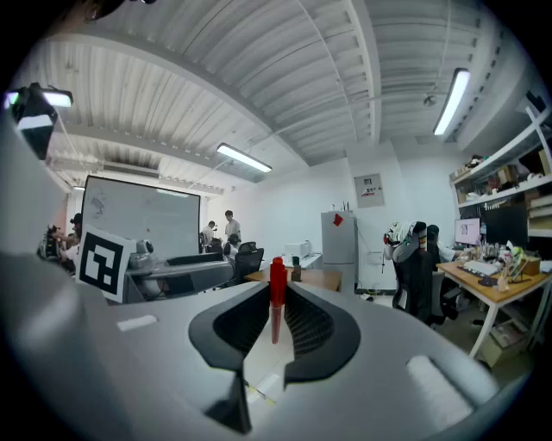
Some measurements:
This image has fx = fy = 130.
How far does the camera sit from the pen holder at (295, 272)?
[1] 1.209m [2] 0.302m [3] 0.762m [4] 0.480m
[1] 1.209m
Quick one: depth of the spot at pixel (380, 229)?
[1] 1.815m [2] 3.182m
[1] 1.815m
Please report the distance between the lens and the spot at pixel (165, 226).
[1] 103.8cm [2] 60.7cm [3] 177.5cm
[1] 103.8cm
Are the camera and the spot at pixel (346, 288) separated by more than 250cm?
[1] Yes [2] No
[2] No
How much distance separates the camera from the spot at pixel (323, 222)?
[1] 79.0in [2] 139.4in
[1] 79.0in
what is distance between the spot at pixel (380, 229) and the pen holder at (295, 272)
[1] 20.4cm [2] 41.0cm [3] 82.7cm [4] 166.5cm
[4] 166.5cm
